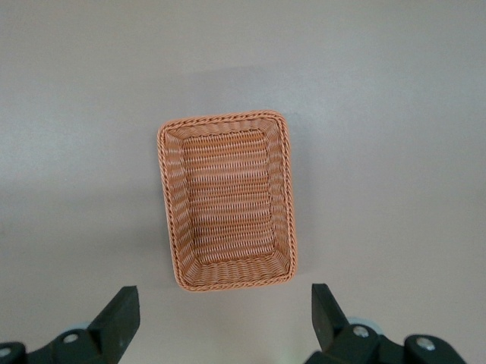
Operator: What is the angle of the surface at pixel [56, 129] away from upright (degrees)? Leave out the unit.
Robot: 90
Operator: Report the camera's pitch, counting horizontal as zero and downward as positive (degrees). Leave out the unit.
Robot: 82
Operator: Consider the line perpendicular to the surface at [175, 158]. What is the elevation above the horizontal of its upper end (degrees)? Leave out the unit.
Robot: 25
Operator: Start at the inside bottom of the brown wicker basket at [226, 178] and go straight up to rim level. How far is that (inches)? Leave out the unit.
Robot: 2.3
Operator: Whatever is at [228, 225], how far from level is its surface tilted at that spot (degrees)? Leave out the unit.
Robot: 1
